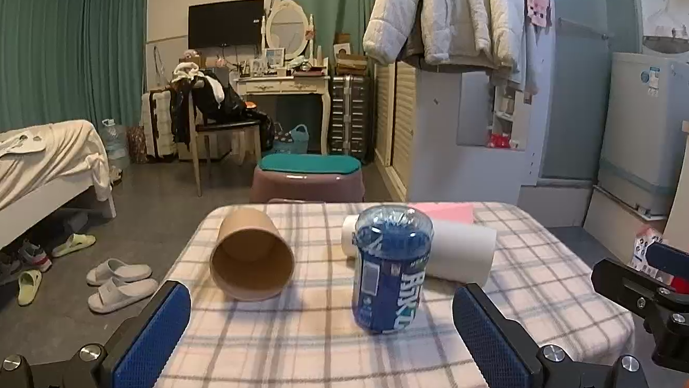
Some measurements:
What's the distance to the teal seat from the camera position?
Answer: about 97.8 cm
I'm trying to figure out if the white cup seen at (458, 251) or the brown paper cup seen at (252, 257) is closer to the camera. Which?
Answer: the white cup
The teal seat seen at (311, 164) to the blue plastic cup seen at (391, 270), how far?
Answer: about 74.0 cm
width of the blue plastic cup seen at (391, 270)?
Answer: about 6.4 cm
